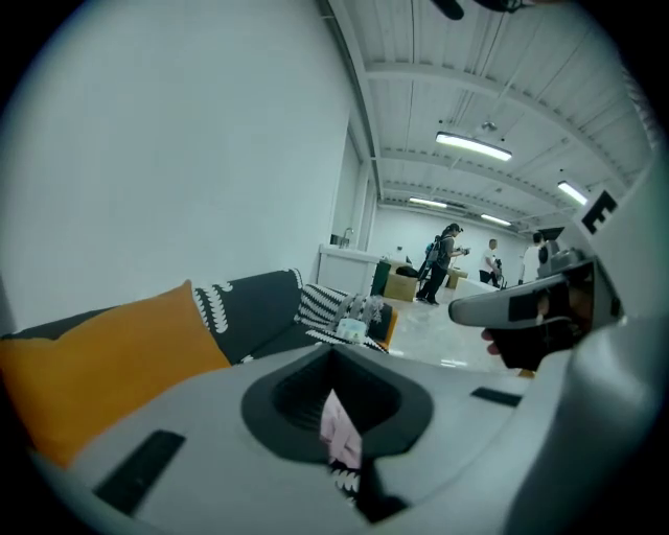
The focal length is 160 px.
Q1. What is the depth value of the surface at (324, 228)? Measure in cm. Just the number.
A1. 126.5

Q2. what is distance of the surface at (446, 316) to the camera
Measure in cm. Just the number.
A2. 202.3

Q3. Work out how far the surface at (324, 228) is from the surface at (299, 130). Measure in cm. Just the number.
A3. 72.7

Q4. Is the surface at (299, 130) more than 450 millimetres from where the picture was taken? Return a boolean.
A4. true

